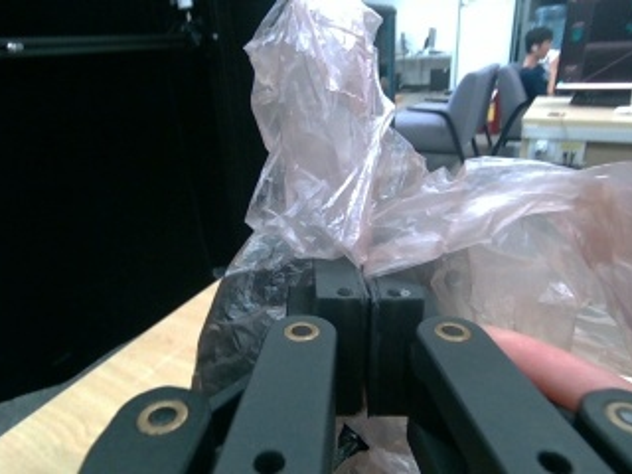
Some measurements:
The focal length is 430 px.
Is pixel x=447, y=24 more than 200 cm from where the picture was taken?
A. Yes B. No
A.
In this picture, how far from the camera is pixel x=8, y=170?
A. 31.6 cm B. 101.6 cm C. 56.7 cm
B.
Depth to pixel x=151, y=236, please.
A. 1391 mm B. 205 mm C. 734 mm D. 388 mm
A.
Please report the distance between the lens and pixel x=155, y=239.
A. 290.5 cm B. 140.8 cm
B.
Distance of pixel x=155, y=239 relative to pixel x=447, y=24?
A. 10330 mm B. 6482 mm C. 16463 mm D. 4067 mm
D.
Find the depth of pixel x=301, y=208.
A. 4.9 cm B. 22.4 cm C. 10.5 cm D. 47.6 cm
C.
